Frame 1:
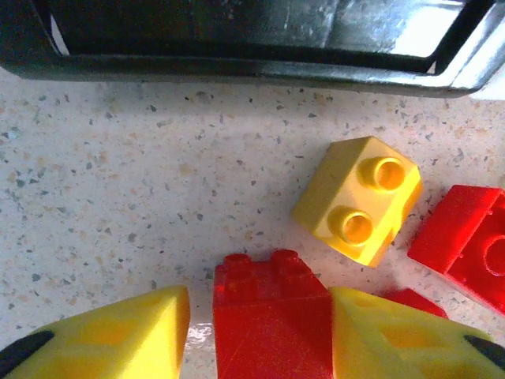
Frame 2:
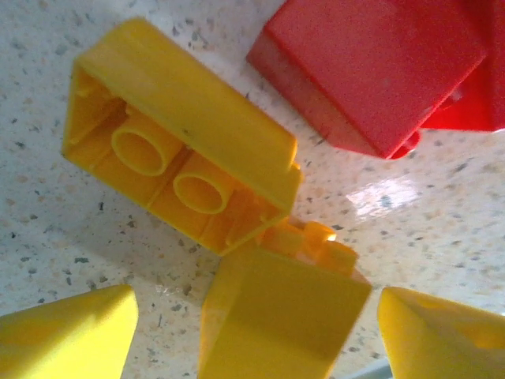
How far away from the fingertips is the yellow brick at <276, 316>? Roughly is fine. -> 2 cm
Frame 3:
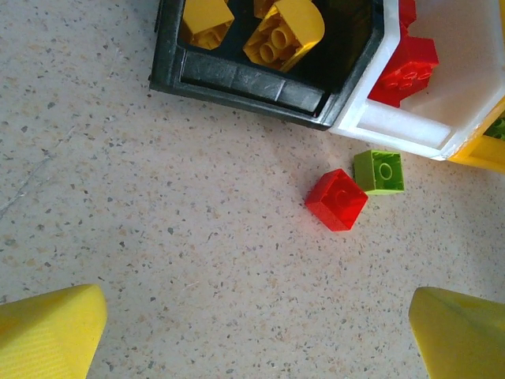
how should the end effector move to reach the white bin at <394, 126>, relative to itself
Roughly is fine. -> right 10 cm, then up 1 cm, then forward 15 cm
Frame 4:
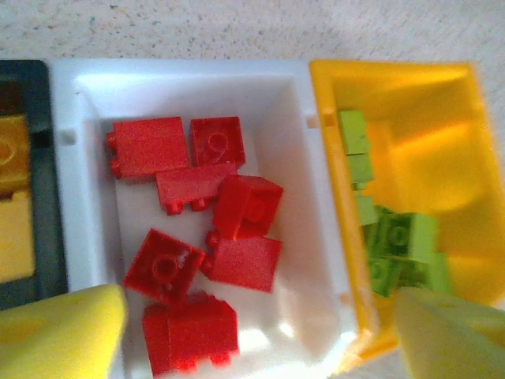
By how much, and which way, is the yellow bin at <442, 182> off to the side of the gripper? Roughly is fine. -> right 13 cm
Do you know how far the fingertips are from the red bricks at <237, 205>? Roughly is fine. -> 8 cm
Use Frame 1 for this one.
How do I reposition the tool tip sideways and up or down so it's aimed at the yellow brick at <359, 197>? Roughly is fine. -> right 3 cm, then up 3 cm
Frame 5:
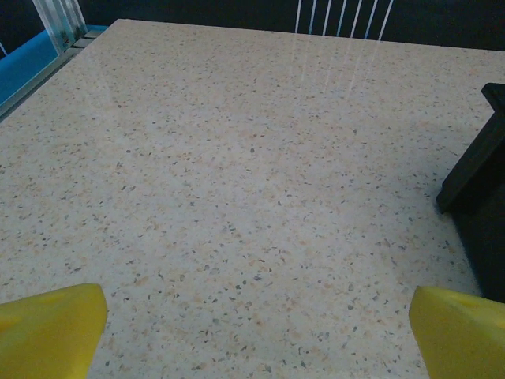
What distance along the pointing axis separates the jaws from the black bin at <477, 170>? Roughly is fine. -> 10 cm
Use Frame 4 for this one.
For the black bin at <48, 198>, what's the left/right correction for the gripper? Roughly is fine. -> left 8 cm
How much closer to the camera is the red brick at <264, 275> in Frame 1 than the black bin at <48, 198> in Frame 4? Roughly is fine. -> 2 cm
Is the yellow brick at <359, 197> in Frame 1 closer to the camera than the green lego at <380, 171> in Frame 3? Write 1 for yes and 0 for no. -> 1
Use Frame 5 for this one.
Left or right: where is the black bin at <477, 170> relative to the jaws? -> right
